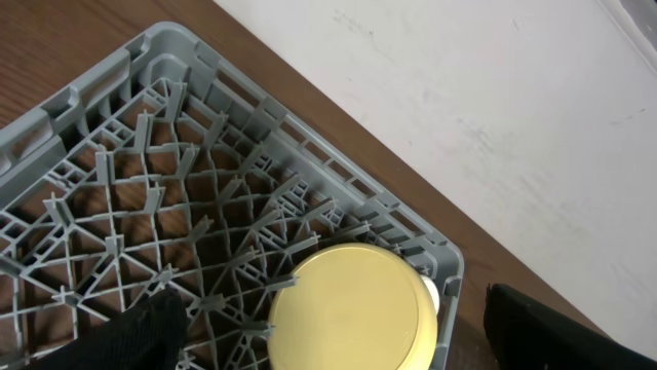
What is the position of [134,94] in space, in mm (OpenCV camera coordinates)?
(-239, -111, 402)

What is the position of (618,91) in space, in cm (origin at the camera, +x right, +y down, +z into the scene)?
(35.6, -11.6, 40.9)

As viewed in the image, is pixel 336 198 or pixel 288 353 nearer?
pixel 288 353

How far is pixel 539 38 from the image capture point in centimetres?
39.8

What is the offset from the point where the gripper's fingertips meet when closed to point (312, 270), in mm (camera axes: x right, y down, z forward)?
(-21, 64, 290)

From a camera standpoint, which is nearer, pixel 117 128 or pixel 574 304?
pixel 117 128

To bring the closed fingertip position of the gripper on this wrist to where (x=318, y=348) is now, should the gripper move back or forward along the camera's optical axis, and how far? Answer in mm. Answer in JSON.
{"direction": "forward", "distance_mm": 230}

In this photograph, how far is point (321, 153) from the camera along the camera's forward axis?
0.444m

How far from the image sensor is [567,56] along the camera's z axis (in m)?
0.400

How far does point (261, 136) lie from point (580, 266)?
0.670 m

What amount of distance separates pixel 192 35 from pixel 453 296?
0.457 m

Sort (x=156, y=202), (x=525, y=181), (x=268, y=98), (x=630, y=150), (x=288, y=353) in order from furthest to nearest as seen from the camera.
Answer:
1. (x=525, y=181)
2. (x=630, y=150)
3. (x=268, y=98)
4. (x=156, y=202)
5. (x=288, y=353)

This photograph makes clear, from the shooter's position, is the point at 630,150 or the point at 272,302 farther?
the point at 630,150

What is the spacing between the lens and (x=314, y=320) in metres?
0.345

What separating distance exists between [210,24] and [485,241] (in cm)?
64.0

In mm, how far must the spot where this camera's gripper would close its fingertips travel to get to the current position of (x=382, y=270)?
279

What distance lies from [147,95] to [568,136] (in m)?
0.570

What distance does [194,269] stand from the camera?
37.3 centimetres

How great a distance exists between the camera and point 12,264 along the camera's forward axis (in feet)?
0.983

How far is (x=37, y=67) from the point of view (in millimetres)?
367

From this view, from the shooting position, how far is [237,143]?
1.481ft

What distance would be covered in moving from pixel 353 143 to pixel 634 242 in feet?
1.674

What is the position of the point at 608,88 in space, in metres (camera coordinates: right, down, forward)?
(0.344, -0.120, 0.409)

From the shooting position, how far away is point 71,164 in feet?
1.122

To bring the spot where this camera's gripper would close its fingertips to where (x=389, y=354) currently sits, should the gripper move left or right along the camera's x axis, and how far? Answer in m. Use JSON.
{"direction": "right", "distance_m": 0.054}

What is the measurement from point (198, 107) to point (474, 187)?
19.07 inches

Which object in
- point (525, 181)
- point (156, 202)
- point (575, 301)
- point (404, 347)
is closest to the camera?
point (404, 347)
